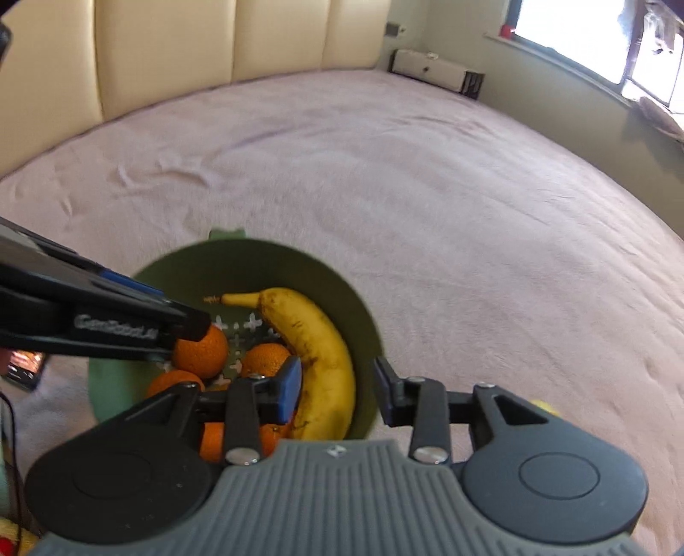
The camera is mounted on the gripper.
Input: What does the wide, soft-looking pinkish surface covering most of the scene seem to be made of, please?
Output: It seems to be made of fabric.
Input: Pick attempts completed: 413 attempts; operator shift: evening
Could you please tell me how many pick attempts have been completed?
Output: 413 pick attempts have been completed.
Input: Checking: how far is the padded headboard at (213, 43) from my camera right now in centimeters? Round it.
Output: In this image, the depth of the padded headboard at (213, 43) is roughly 73 cm.
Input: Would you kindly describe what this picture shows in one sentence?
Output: A dark gripper is positioned over a bed with a pinkish cover, where a green bowl holds a banana and several round orange fruits, with a cream padded headboard and a window behind.
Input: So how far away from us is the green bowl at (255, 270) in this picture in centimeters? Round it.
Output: In camera coordinates, the green bowl at (255, 270) has a depth of 26 cm.
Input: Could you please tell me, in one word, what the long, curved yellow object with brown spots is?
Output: Banana
